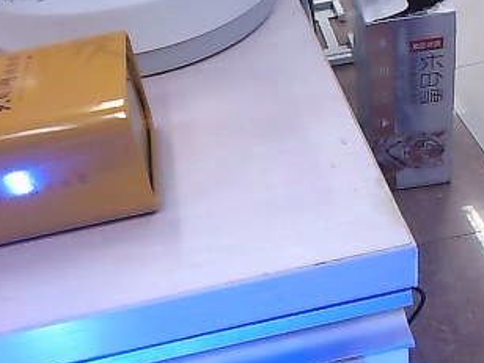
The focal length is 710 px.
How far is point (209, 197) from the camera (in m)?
0.338
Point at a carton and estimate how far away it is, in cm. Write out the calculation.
Location: (406, 13)
Endpoints: (356, 57), (455, 49)
Apparent span = √((455 − 356)² + (57 − 49)²) = 99 px
Physical span ≈ 17.9 cm
Distance = focal length × physical span ÷ apparent span = 710 × 17.9 ÷ 99 = 128.4 cm
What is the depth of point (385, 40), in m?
1.273
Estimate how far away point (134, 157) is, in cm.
30.9
